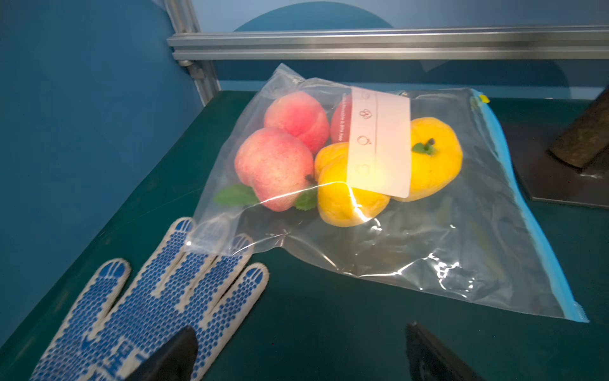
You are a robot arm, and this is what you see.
pre-approach fingertip alignment for the white label (cm) = 6.0 right and 5.5 up
Euclidean distance to the blue-dotted glove from fingertips (cm) = 15.4
fingertip plane to the white label (cm) = 10.4
